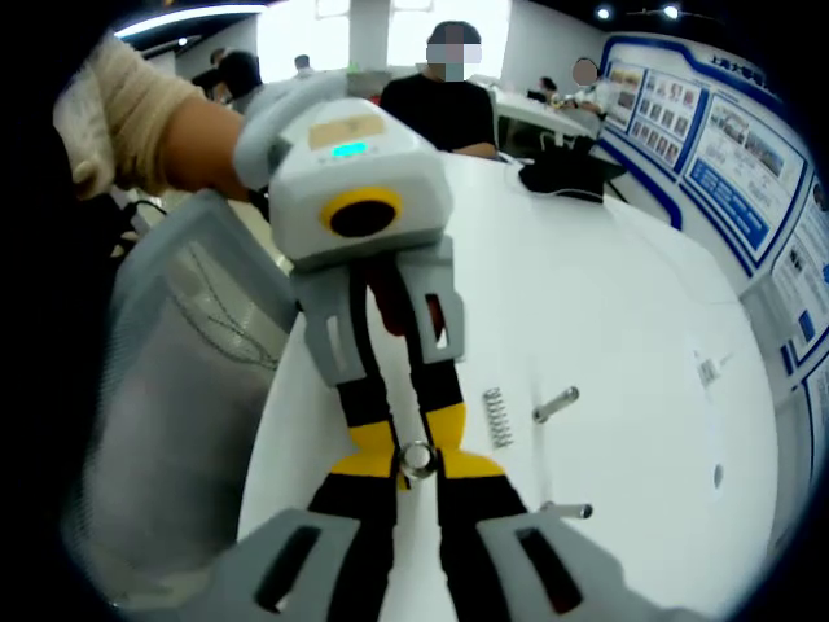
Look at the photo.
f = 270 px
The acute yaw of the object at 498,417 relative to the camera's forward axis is 11°.
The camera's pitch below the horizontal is 53°.
